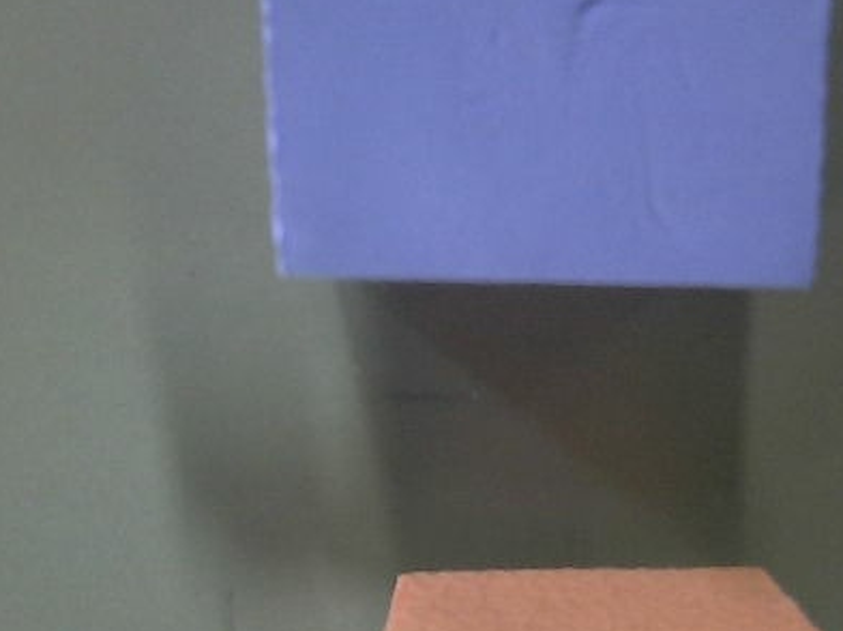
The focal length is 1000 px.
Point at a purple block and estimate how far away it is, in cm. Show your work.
Pixel: (558, 110)
Opposite edges: (271, 113), (822, 113)
Size in the image = 822 − 271 = 551 px
Actual size ≈ 6.1 cm
Depth = focal length × actual size / size in the image = 1000 × 6.1 / 551 = 11.1 cm
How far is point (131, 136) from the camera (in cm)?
16.4
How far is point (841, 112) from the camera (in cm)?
17.2
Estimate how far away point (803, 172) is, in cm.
11.3
